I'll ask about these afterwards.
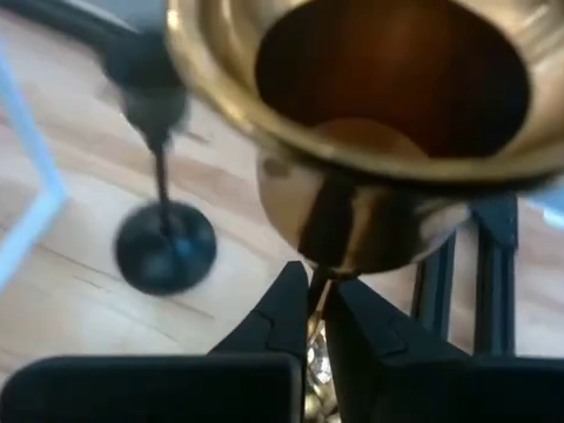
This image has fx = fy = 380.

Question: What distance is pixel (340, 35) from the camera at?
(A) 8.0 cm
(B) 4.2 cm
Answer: A

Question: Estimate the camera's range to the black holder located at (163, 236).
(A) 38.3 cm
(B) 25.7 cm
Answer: B

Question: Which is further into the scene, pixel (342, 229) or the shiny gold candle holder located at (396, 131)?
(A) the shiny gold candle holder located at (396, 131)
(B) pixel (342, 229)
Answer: A

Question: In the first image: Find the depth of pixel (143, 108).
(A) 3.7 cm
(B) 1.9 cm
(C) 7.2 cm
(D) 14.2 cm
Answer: D

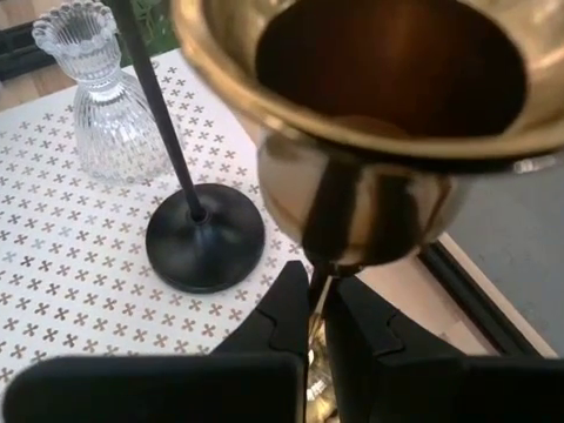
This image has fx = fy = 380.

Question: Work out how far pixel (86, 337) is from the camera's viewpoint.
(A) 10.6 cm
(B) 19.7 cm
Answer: B

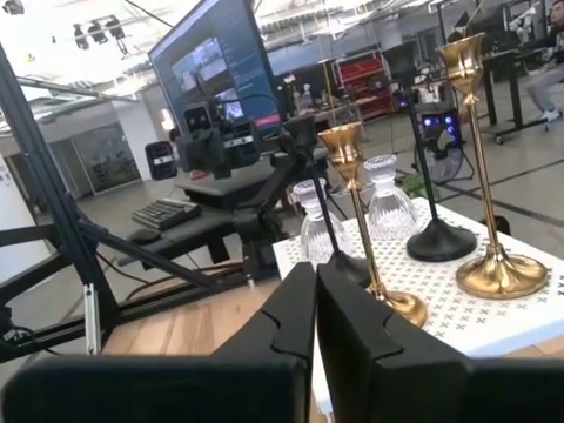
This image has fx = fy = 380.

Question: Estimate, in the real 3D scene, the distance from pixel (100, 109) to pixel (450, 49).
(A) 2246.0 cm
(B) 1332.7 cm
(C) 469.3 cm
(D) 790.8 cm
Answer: C

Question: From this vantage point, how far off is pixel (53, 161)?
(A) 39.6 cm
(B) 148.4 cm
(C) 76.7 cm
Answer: C

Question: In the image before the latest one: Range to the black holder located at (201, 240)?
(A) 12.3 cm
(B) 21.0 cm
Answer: B

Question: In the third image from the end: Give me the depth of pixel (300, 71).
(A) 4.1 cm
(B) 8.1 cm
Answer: B

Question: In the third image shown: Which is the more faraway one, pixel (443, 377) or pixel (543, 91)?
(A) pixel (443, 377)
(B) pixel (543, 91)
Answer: B

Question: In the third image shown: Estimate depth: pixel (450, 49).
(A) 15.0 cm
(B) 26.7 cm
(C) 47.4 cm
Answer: B

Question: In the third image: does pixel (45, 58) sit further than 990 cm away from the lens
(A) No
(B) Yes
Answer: A

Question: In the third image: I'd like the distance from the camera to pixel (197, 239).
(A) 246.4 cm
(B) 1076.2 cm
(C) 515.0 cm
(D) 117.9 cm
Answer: D

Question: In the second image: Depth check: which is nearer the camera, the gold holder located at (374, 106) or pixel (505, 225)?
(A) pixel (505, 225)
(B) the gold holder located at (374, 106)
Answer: B

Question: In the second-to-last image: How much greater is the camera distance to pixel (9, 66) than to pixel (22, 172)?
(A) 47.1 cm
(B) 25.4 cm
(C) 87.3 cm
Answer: B

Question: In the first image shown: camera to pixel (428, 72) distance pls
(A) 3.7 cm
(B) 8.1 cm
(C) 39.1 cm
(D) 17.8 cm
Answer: B

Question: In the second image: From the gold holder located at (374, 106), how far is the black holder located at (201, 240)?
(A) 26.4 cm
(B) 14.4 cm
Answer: B

